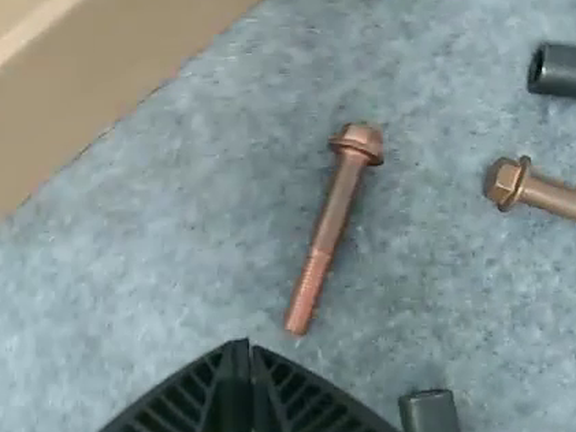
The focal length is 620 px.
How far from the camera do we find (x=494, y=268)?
0.217m

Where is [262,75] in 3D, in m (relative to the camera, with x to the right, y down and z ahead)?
(-0.010, -0.053, 0.239)

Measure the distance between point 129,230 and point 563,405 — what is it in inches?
6.47

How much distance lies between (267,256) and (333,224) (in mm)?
28

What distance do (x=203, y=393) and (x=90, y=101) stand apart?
0.435 feet

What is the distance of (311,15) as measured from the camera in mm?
243

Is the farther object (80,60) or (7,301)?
(7,301)

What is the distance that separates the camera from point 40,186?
233mm

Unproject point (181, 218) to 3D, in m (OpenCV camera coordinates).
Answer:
(-0.039, 0.001, 0.228)

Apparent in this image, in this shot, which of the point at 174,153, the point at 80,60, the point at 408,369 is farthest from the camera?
the point at 174,153

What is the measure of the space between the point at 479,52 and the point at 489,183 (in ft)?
0.175

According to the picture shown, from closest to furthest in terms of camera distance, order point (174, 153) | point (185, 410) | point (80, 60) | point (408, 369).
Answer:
point (185, 410)
point (80, 60)
point (408, 369)
point (174, 153)

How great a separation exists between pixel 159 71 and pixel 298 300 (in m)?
0.098

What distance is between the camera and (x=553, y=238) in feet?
0.717

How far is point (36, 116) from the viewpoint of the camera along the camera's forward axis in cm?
19.6

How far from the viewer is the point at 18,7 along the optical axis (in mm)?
249

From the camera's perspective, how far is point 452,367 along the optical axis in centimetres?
21.1

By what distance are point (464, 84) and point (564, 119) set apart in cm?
3.8

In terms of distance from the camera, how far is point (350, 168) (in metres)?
0.216

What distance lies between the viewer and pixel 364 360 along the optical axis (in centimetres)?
21.3

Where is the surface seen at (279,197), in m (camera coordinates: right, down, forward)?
(-0.003, -0.007, 0.228)

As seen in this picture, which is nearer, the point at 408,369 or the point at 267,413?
the point at 267,413

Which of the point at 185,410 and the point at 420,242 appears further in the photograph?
the point at 420,242
